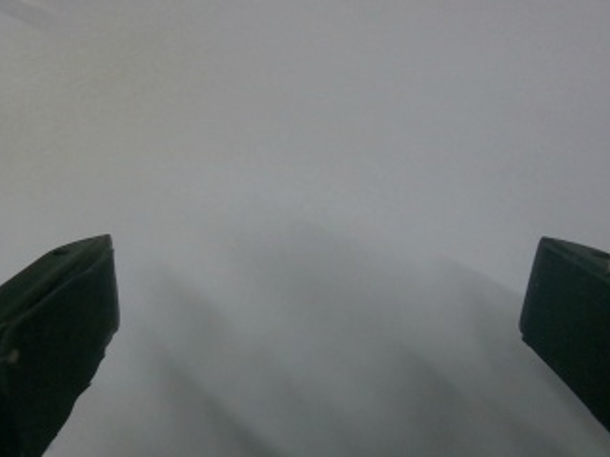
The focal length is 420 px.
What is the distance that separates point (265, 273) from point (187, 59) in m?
0.151

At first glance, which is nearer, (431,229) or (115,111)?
(431,229)

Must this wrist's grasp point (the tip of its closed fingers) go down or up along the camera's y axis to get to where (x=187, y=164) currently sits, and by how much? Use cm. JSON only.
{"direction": "up", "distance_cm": 3.4}

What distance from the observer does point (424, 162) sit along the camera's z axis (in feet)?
0.564

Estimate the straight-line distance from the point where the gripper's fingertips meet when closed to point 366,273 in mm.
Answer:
35

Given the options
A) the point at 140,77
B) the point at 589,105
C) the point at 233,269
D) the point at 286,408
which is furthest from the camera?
the point at 140,77

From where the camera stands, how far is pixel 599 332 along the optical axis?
7.5 cm

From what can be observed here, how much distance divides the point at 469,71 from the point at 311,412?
0.589 ft

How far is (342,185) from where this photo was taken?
166 millimetres

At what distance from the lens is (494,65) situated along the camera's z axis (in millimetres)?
213

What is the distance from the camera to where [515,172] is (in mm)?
167

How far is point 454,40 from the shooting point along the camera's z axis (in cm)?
23.0

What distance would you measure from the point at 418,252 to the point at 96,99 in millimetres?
178

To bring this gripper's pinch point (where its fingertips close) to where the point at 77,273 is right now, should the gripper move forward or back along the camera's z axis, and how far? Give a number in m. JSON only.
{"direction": "back", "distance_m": 0.041}

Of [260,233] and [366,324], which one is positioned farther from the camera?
[260,233]

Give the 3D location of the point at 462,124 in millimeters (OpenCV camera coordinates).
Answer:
(68, -45, 186)

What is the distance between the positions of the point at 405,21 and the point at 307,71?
0.244 feet

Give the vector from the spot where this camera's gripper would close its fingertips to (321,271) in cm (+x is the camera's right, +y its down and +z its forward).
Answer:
(0.4, 0.8, 2.9)

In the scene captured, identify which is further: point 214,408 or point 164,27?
point 164,27

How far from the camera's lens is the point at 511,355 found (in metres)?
0.122

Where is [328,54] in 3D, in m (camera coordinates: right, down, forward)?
(0.013, -0.095, 0.226)

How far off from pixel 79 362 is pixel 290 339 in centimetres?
6.7

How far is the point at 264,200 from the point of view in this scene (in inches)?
6.36

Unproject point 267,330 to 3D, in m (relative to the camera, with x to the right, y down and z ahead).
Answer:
(-0.012, 0.032, 0.128)

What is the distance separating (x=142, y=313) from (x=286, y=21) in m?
0.198

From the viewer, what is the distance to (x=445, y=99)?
19.7 cm

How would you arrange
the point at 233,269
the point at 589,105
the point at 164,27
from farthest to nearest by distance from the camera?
the point at 164,27, the point at 589,105, the point at 233,269
